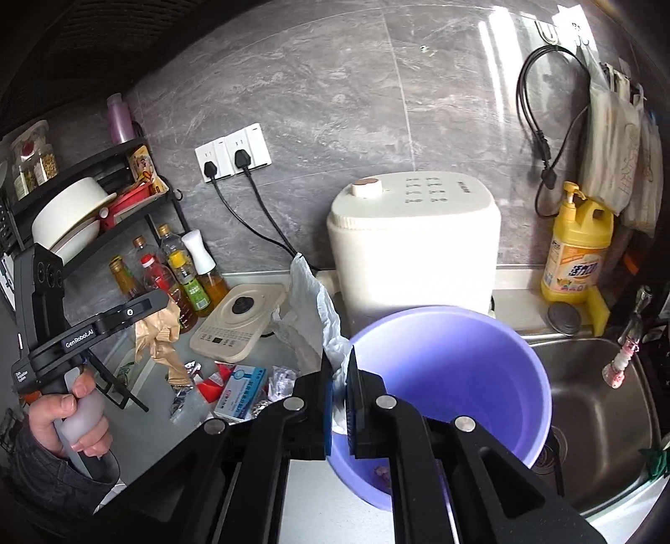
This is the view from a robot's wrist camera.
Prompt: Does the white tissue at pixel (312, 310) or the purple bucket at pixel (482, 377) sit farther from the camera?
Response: the purple bucket

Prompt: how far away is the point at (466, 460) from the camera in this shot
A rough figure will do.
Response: about 49 mm

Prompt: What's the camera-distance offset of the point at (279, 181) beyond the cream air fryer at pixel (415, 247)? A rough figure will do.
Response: about 237 mm

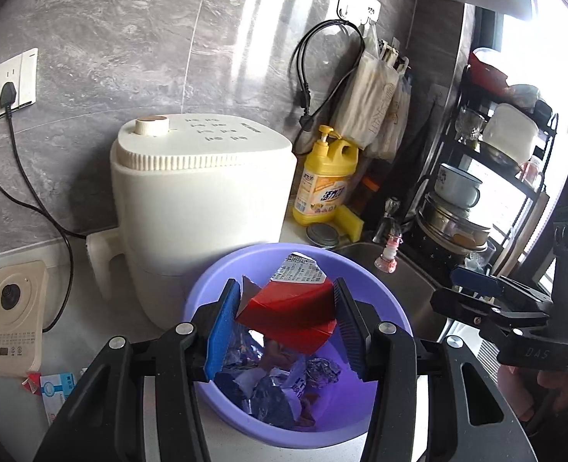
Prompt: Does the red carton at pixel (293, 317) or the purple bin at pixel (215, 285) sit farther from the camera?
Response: the purple bin

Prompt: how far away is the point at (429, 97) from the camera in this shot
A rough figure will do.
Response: about 494 mm

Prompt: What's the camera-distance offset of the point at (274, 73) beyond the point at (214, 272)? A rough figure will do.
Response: about 179 mm

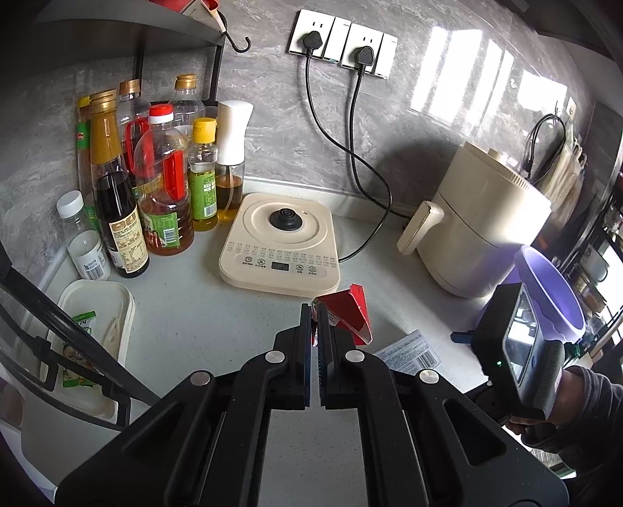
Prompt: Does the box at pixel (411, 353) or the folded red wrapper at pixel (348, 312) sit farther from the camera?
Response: the box

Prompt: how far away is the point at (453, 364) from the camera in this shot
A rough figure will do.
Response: about 287 mm

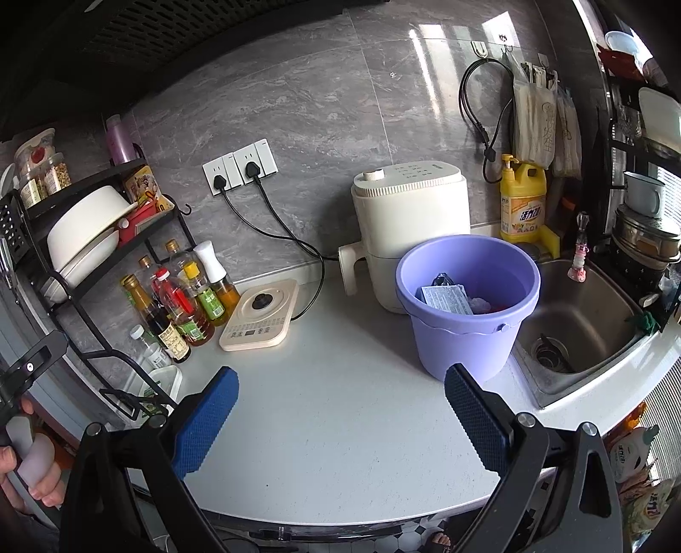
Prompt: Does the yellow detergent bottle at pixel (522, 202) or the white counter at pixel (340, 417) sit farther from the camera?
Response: the yellow detergent bottle

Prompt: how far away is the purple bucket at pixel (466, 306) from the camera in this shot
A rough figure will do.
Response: about 338 mm

